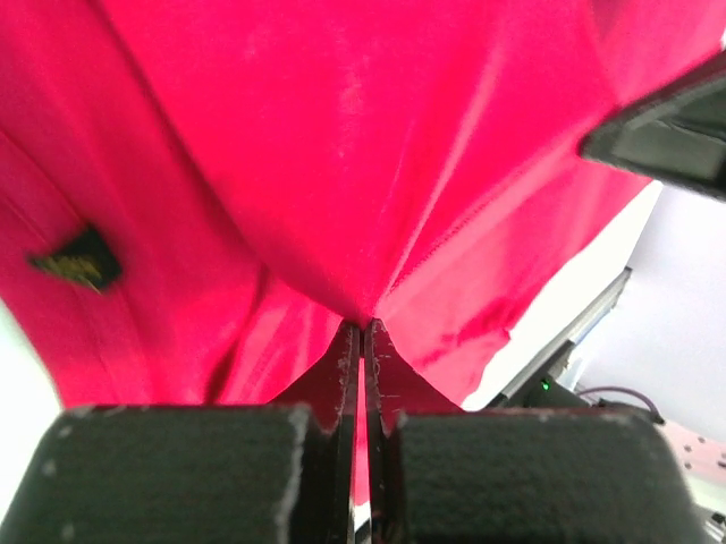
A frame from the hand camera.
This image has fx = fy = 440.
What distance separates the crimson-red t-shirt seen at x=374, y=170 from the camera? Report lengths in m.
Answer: 0.167 m
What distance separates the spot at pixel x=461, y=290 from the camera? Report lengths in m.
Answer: 0.279 m
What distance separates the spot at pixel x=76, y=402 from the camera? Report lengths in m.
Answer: 0.121 m
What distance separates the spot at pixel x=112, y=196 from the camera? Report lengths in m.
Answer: 0.105 m
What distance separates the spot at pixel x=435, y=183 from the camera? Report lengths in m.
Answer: 0.184 m
